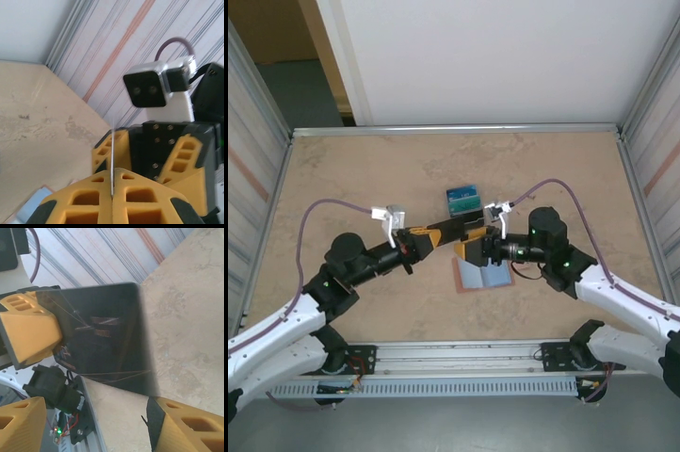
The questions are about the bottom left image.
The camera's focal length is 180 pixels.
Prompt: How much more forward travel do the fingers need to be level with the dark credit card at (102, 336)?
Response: Around 0.9 centimeters.

